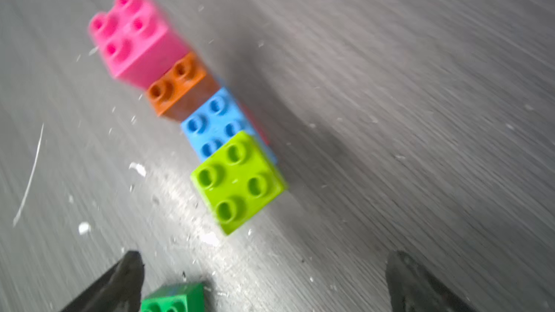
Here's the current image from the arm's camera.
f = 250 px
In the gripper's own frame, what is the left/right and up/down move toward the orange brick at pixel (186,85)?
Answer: Move the gripper 45 millimetres left and 47 millimetres up.
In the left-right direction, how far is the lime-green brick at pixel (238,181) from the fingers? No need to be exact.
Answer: Maybe 16 millimetres left.
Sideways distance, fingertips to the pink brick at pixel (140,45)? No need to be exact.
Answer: Probably 60 millimetres left.
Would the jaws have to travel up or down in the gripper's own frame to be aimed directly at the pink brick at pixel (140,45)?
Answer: In the gripper's own frame, the vertical direction toward the pink brick at pixel (140,45) is up.
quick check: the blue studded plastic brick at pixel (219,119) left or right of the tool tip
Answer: Left, that's it.
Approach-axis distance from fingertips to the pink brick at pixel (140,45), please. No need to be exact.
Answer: Roughly 49 millimetres.
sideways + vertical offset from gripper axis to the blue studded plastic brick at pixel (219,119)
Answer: You'd move 31 millimetres left and 28 millimetres up.
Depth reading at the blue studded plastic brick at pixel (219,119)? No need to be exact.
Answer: 135 millimetres, roughly.
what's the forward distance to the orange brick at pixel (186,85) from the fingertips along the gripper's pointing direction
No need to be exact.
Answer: Still 55 millimetres.
